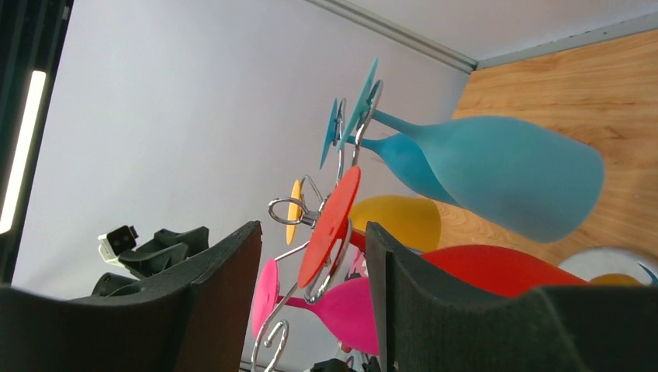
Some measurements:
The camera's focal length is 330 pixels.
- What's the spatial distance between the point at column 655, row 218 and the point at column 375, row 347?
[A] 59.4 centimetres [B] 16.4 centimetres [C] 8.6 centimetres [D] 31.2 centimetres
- D
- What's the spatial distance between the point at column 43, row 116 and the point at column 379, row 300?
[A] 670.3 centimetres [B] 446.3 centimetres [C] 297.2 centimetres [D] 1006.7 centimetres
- C
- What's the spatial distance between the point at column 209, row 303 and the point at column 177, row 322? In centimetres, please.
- 1.7 centimetres.
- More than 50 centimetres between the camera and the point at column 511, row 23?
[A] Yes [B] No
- A
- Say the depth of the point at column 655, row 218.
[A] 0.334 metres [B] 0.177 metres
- A
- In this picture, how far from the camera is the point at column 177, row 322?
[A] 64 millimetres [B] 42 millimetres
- A
